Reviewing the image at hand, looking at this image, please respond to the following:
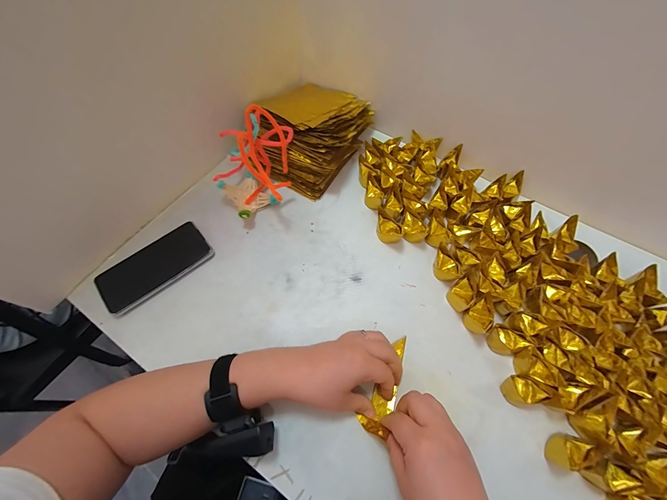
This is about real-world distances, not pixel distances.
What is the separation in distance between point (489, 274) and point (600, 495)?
0.889 feet

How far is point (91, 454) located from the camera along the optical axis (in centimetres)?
26.6

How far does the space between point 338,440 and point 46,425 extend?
11.89 inches

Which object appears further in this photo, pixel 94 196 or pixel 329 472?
pixel 94 196

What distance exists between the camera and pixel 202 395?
0.31 m

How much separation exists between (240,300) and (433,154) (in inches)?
16.53

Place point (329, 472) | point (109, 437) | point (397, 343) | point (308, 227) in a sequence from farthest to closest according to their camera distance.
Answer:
point (308, 227), point (397, 343), point (329, 472), point (109, 437)

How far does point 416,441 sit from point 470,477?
5.5cm

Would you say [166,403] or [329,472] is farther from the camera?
[329,472]

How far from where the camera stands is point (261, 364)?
1.103 feet

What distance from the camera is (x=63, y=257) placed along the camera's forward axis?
46.0cm

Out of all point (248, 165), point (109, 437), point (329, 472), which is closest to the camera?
point (109, 437)

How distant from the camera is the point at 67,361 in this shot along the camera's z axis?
0.74 meters

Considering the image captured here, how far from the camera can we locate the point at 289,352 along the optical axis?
13.75 inches

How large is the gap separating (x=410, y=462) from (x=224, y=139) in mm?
537

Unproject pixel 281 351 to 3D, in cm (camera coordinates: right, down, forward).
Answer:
(-6.3, 12.2, 35.2)

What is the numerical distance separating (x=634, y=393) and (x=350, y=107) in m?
0.58

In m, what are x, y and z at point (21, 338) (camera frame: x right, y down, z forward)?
(-0.667, 0.189, 0.625)

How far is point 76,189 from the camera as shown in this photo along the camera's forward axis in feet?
1.22

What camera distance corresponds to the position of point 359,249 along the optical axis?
0.48 m

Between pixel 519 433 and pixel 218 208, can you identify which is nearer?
pixel 519 433

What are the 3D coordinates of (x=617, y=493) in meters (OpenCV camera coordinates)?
(0.305, 0.261, 0.314)

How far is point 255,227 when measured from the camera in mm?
493
